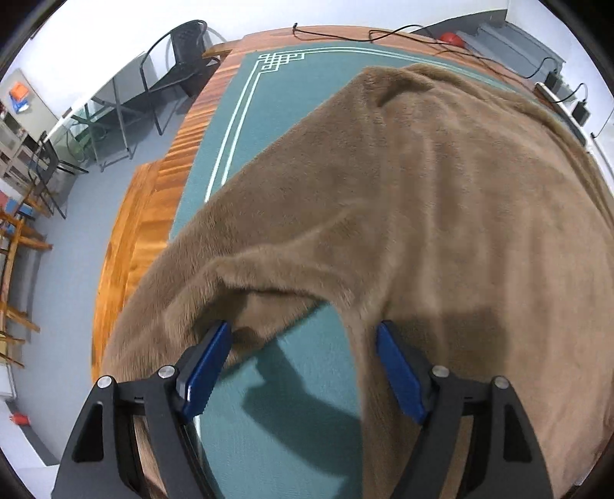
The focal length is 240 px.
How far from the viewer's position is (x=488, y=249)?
12.2 centimetres

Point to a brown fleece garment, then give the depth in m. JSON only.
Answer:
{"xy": [441, 200], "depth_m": 0.136}

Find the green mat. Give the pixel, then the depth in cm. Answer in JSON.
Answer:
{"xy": [238, 153], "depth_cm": 19.5}

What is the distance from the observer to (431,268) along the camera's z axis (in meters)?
0.122

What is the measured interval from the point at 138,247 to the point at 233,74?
289 millimetres

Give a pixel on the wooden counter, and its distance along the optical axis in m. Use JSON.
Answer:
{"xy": [161, 191], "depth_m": 0.195}

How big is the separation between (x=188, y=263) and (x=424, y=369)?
13.1 cm

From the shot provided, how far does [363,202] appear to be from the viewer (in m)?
0.142

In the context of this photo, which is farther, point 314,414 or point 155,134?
point 155,134

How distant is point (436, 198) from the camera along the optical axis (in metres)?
0.136

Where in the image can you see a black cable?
(423, 38)

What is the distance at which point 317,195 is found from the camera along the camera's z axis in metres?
0.145

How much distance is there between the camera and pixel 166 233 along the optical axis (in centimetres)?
17.7

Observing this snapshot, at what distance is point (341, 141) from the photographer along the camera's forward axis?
0.155 metres

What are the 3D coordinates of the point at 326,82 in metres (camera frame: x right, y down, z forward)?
(0.029, -0.218, 0.225)

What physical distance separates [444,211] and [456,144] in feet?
0.246

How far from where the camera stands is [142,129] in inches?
57.63

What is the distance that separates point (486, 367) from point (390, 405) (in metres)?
0.067

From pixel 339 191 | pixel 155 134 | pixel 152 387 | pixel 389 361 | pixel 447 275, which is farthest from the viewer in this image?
pixel 155 134

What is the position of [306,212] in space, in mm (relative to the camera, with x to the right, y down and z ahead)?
(2, -30, 142)

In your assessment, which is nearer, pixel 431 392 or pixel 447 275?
pixel 431 392
